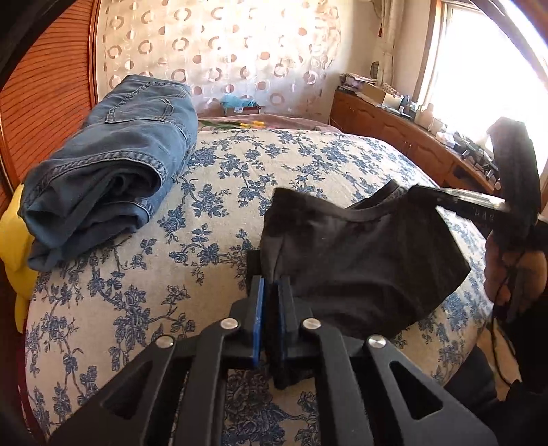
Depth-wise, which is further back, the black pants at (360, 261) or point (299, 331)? Probably the black pants at (360, 261).
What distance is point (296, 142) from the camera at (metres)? Looks like 0.364 m.
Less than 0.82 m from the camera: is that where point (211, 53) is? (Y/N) N
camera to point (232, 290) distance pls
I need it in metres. 0.152 m, roughly.
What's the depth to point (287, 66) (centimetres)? The depth is 156.8 cm.
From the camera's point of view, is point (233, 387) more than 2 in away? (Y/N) Y
